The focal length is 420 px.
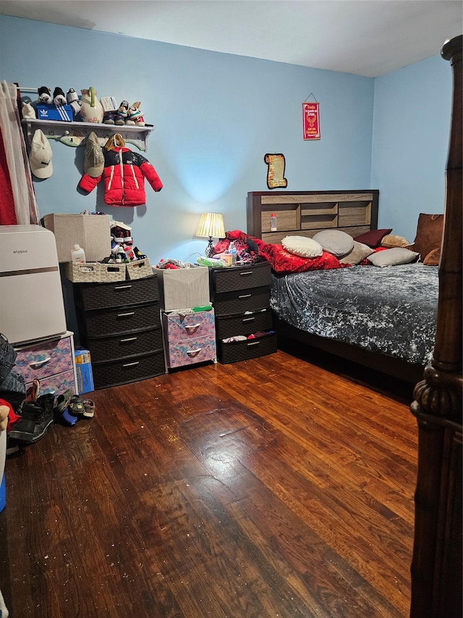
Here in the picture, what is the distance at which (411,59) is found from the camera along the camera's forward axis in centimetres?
404

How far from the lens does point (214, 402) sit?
109 inches

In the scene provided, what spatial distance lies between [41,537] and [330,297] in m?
2.25

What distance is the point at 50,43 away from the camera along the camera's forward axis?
300cm

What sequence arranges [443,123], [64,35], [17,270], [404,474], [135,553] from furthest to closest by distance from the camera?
[443,123] > [64,35] > [17,270] > [404,474] > [135,553]

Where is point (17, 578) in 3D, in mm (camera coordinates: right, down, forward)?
(-737, 924, 1456)

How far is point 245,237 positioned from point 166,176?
848 mm

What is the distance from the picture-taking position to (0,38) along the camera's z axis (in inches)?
112

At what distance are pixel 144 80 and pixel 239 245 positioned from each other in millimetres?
1511

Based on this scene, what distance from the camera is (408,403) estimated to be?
8.71 ft

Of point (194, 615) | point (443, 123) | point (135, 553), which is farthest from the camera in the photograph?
point (443, 123)

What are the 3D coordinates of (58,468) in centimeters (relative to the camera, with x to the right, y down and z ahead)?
(-85, 79, 209)

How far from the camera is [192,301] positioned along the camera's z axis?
10.9 ft

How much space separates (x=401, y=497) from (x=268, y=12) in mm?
3094

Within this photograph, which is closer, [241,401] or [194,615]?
[194,615]

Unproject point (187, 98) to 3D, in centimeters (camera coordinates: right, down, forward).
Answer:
(-37, -176, 357)

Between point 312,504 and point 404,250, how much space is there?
2.84 m

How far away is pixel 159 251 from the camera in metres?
3.67

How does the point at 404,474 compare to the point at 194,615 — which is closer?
the point at 194,615

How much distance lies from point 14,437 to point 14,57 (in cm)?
251

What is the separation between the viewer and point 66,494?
190cm

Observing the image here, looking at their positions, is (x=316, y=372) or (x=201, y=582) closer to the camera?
(x=201, y=582)

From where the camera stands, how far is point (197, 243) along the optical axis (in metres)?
3.82
